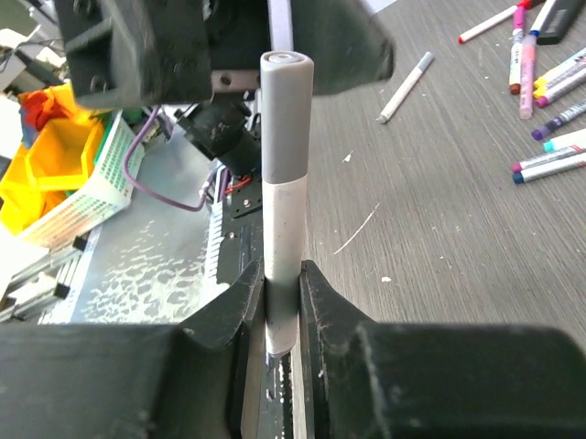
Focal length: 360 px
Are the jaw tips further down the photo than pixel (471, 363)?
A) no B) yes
A)
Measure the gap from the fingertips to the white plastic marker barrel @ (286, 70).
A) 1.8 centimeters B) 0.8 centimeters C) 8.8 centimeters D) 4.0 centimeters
C)
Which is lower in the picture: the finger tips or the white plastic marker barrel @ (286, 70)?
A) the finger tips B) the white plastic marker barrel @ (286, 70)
A)
